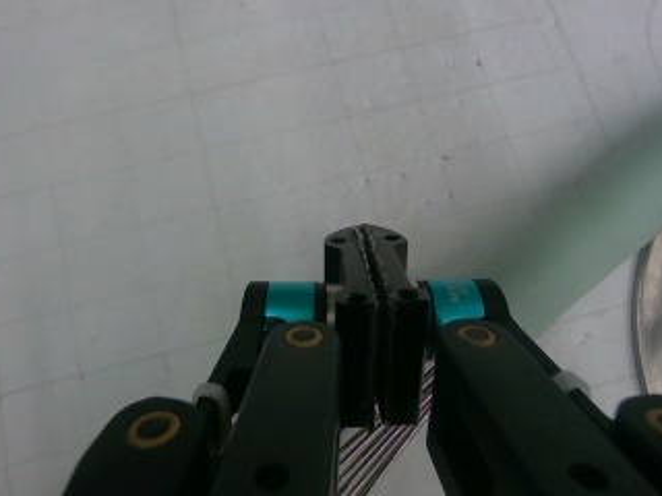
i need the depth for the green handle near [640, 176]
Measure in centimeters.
Approx. 12.3cm.
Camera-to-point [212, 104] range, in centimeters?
Approx. 14.0cm.
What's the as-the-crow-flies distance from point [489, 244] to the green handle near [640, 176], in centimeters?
Approx. 4.2cm.
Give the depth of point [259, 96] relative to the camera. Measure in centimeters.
Approx. 14.1cm.
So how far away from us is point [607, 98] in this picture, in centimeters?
Approx. 14.4cm.
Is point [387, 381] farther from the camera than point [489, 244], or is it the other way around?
Point [489, 244].
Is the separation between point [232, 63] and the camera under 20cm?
Yes.
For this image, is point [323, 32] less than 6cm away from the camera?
No.
